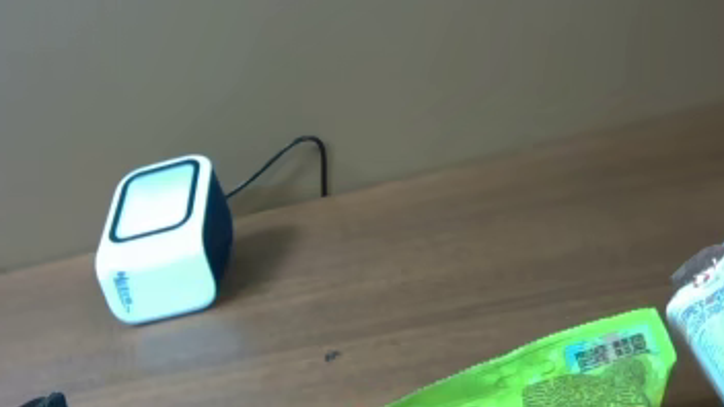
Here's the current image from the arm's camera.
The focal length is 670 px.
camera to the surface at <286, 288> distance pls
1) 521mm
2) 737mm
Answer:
1
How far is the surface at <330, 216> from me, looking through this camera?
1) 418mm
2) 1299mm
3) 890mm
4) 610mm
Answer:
4
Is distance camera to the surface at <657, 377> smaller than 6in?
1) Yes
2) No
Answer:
2
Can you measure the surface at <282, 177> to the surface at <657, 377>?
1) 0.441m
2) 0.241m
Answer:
1
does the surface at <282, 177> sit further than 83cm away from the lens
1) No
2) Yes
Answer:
1
